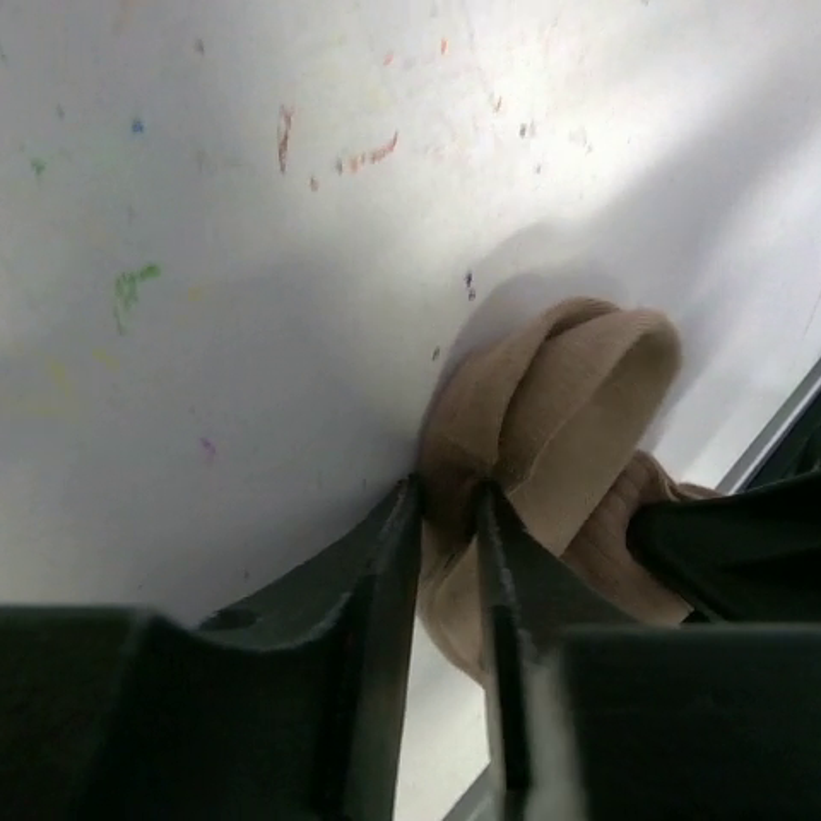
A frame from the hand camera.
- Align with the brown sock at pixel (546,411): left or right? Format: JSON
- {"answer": "right"}
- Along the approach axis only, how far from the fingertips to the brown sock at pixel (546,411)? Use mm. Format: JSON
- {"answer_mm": 11}
